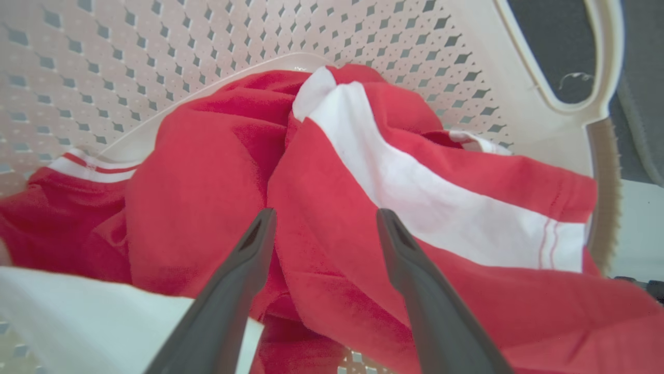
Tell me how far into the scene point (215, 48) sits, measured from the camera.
0.153 metres
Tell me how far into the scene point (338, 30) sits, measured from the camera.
0.167 metres
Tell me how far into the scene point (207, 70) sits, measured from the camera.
0.165 metres
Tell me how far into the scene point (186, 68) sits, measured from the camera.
0.153 metres
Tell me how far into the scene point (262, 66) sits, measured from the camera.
0.191 metres
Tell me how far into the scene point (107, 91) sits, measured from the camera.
0.129 metres
